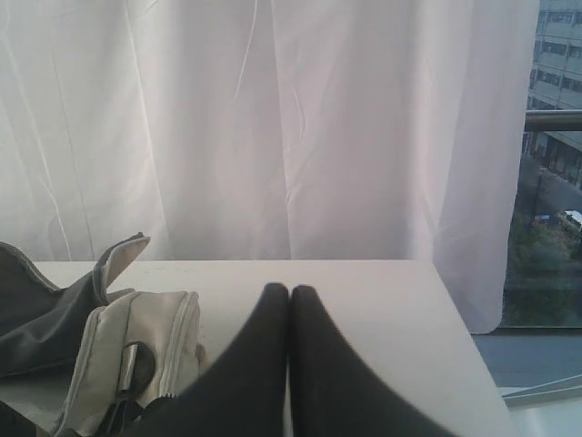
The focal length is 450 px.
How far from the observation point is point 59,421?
0.318m

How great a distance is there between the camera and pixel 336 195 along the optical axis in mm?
856

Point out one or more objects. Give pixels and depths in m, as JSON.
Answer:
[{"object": "open bag", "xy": [136, 342], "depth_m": 0.394}]

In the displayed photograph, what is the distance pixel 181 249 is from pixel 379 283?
1.297 feet

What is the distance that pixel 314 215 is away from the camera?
0.872 meters

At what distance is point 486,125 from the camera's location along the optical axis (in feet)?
2.611

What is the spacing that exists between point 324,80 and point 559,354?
133.7 cm

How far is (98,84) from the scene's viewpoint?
30.34 inches

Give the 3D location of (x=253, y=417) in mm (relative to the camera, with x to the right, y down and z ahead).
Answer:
(-5, 30, 62)

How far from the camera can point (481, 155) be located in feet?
2.689

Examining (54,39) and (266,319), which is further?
(54,39)

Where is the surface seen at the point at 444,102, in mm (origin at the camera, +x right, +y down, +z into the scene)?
(267, -169, 781)

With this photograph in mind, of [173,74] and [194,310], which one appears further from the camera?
[173,74]

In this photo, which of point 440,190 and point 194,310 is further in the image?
point 440,190

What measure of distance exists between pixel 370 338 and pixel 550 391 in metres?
0.814

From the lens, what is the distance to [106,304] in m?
0.431

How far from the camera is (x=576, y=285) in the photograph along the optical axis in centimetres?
188.4

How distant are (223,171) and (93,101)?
0.252 metres
